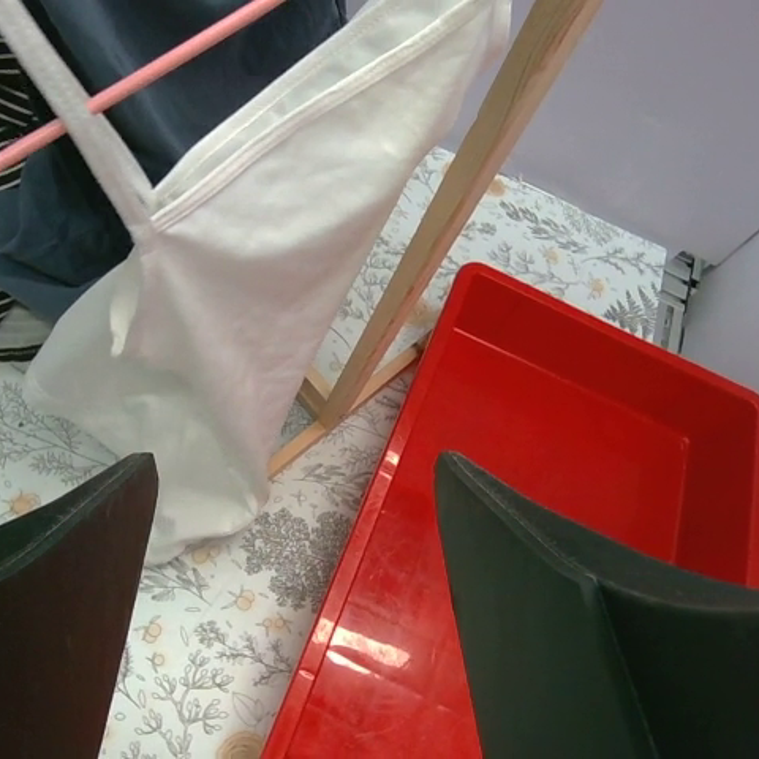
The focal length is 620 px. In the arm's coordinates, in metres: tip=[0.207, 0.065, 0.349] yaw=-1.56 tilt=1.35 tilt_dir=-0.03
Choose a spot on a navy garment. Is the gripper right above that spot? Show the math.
Navy garment: at (54, 225)
Going straight down, the gripper lands at: (222, 625)
Gap right in the image ~ -0.127 m
Gap up in the image ~ 0.217 m
Image right, in the arm's axes = (cos(yaw), sin(yaw)) = (cos(-1.56), sin(-1.56)) = (0.011, -1.000)
Image up, in the arm's axes = (-sin(yaw), cos(yaw)) = (1.000, 0.011)
Move = gap right * image right + gap up * image up = -0.127 * (0.011, -1.000) + 0.217 * (1.000, 0.011) = (0.216, 0.129) m
New position = tip + move = (0.207, 0.065) + (0.216, 0.129) = (0.423, 0.194) m
Length of the move = sqrt(0.216**2 + 0.129**2) = 0.252 m
Lined up (within 0.02 m)? 0.252 >= 0.02, so no
